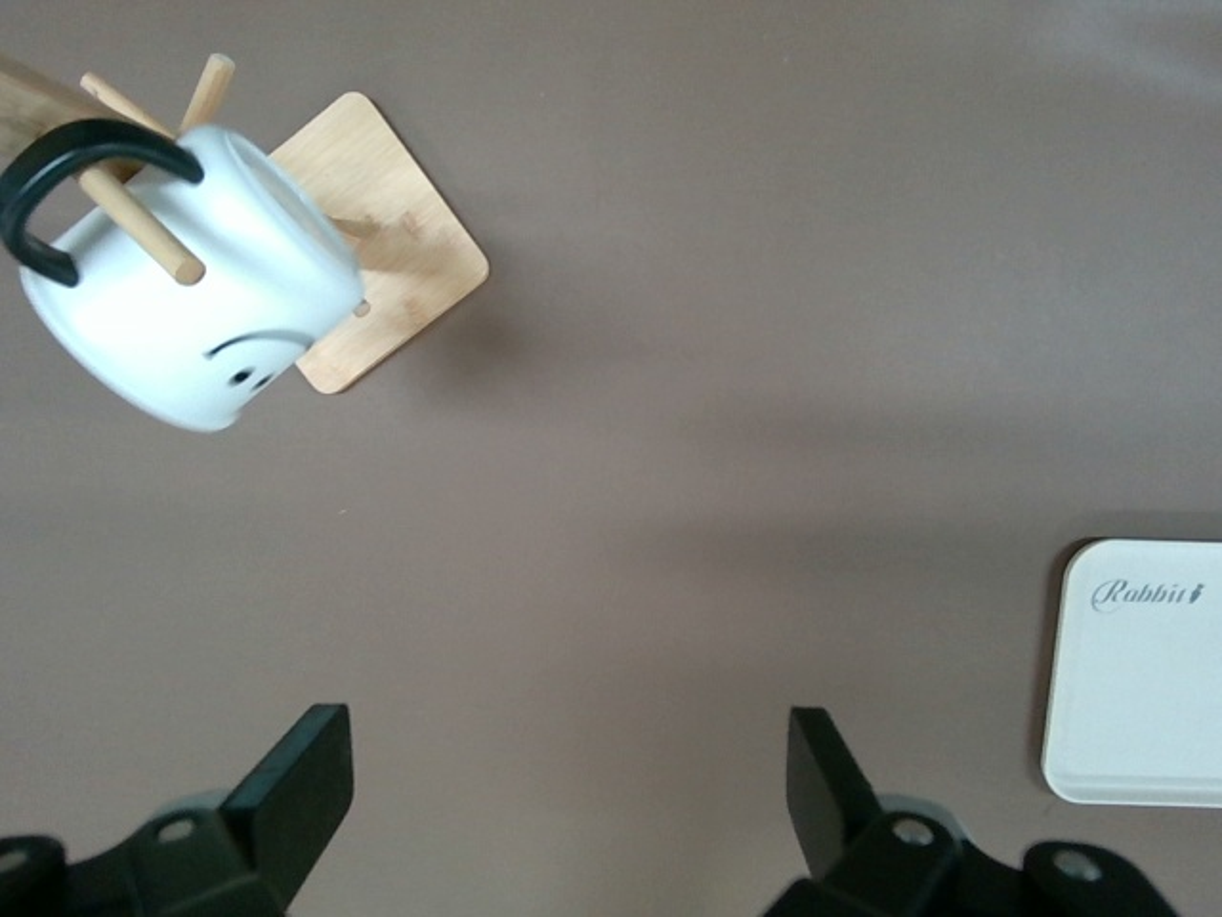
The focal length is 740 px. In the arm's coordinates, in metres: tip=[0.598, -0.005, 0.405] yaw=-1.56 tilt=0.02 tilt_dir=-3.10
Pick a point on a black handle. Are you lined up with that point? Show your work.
Black handle: pixel (73, 144)
Going straight down, the gripper lands at: (604, 489)
Gap right in the image ≈ -0.154 m
Gap up in the image ≈ 0.157 m
Image right, in the arm's axes = (cos(yaw), sin(yaw)) = (cos(-1.56), sin(-1.56)) = (0.011, -1.000)
Image up, in the arm's axes = (-sin(yaw), cos(yaw)) = (1.000, 0.011)
Move = gap right * image right + gap up * image up = -0.154 * (0.011, -1.000) + 0.157 * (1.000, 0.011) = (0.155, 0.156) m
Goal = tip + move = (0.598, -0.005) + (0.155, 0.156) = (0.753, 0.151) m
Distance to move = sqrt(0.155^2 + 0.156^2) = 0.220 m
Lined up (within 0.02 m)? 0.220 >= 0.02, so no
